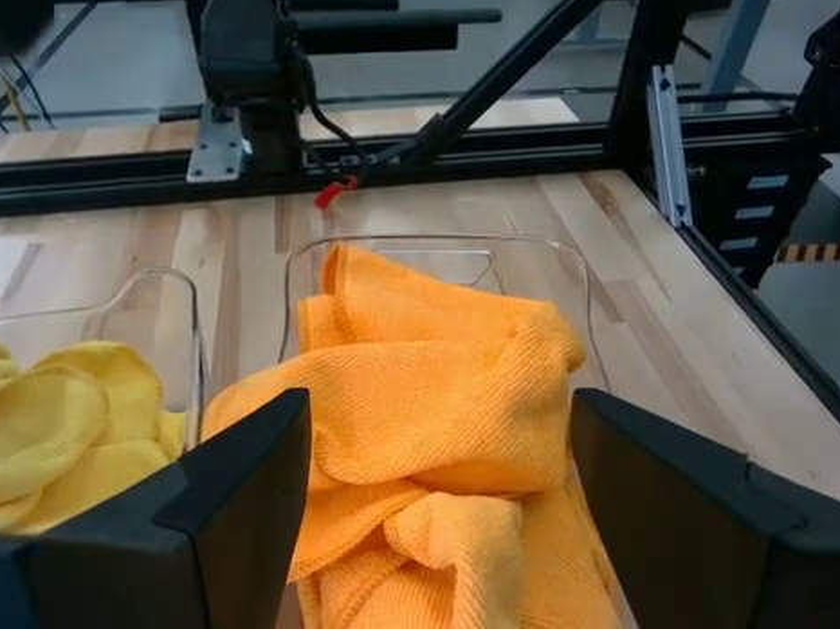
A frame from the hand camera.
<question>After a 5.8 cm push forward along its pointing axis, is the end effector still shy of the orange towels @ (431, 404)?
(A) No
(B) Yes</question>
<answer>(B)</answer>
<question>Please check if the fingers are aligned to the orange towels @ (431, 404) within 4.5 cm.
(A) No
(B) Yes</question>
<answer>(A)</answer>
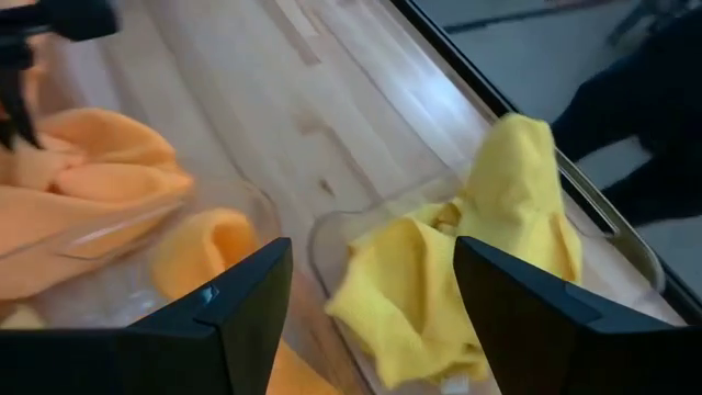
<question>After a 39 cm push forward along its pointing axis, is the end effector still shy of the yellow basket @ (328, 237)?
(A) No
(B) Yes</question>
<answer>(A)</answer>
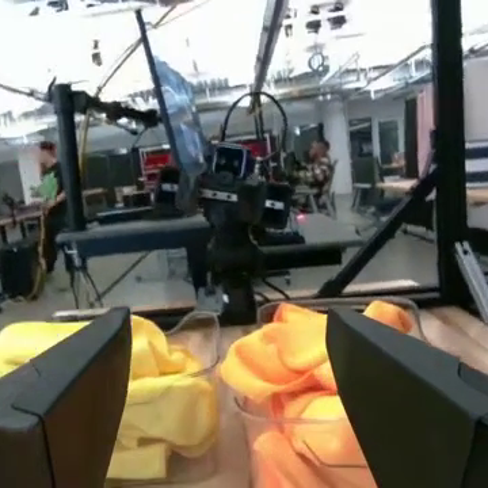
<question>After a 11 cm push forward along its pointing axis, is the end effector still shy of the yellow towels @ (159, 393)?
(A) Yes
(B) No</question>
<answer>(A)</answer>
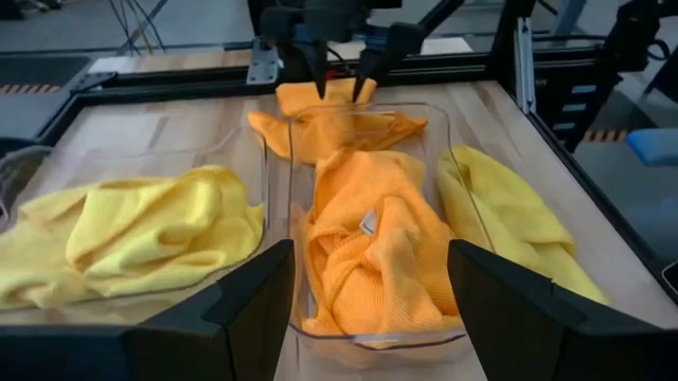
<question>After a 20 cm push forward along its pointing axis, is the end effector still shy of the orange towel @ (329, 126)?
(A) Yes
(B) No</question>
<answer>(A)</answer>
